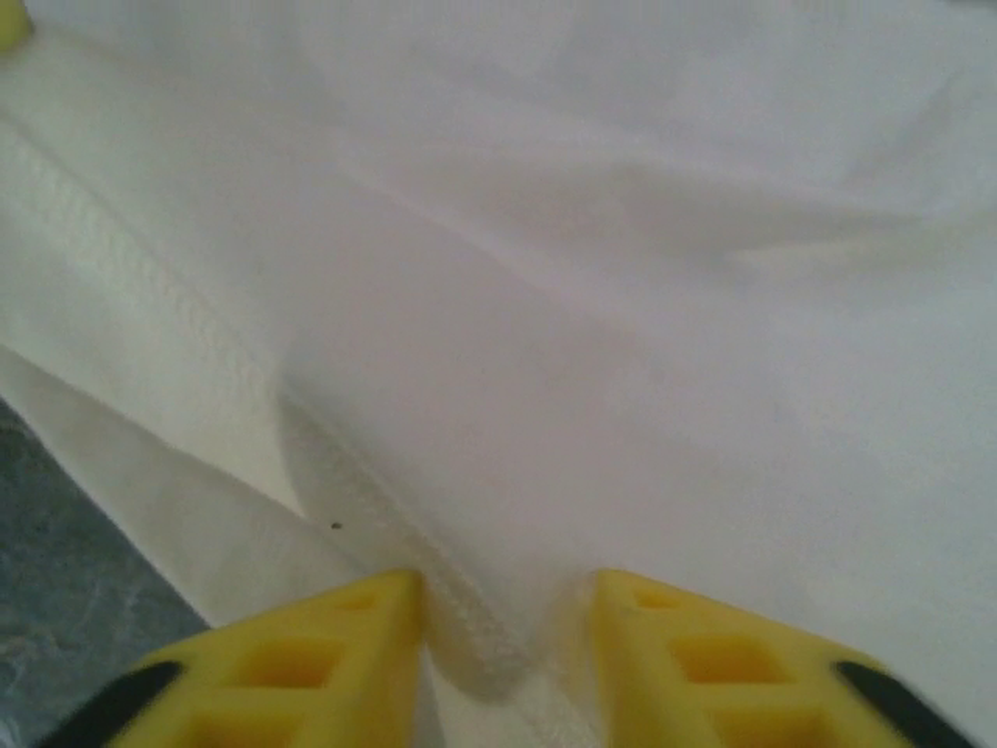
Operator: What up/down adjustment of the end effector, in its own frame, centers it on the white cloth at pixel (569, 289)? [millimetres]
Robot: up 24 millimeters
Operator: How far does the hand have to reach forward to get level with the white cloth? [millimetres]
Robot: 77 millimeters
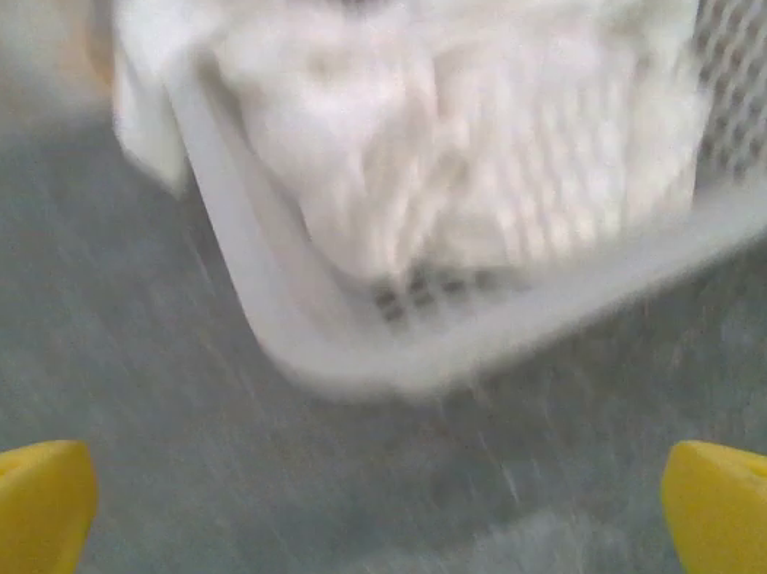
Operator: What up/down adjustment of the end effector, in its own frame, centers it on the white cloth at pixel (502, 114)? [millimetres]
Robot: up 21 millimeters
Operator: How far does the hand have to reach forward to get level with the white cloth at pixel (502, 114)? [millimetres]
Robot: 171 millimeters
